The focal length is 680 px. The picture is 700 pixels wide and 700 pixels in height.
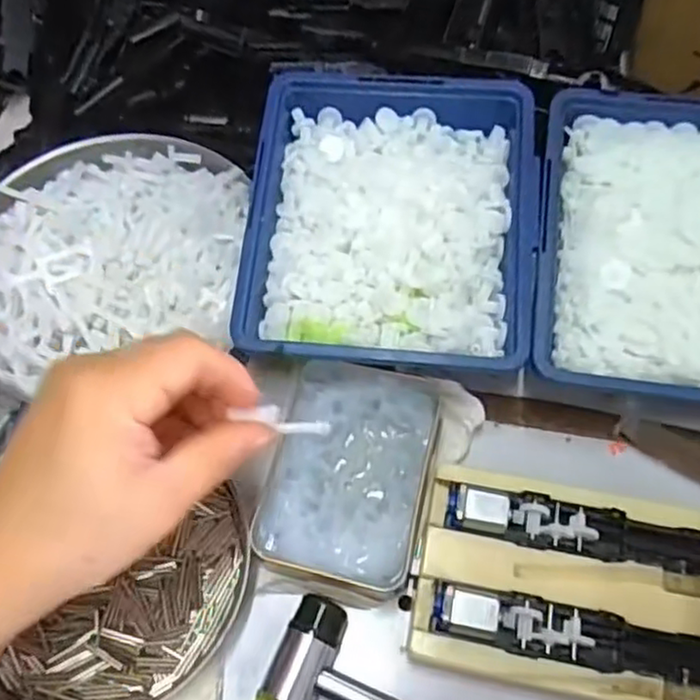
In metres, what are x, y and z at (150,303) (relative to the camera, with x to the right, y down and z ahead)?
(-0.110, -0.025, 0.375)

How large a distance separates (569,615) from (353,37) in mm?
343

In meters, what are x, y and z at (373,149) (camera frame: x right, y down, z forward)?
(0.013, -0.111, 0.374)

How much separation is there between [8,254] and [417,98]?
0.807 feet

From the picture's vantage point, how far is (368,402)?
14.05 inches

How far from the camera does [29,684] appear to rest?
30.1cm

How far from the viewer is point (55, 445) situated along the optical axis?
213mm

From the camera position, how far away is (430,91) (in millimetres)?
376

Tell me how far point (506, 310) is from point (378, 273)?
0.068 meters

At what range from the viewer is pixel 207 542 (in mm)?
324

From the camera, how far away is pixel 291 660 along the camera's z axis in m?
0.291

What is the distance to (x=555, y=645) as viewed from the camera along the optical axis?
0.288 m

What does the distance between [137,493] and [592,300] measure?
236 mm

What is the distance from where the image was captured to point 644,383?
12.46 inches

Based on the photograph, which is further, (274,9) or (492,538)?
(274,9)

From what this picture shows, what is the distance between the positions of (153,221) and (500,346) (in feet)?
0.679

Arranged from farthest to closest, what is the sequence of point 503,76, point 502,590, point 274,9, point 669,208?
point 274,9
point 503,76
point 669,208
point 502,590

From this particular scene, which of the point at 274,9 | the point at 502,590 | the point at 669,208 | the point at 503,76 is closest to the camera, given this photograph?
the point at 502,590

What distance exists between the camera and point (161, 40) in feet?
1.445

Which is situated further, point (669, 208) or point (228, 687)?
point (669, 208)

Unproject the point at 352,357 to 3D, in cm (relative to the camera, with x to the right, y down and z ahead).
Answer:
(0.1, 0.4, 33.2)

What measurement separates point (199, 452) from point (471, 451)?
161 mm

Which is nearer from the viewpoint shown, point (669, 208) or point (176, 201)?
point (669, 208)
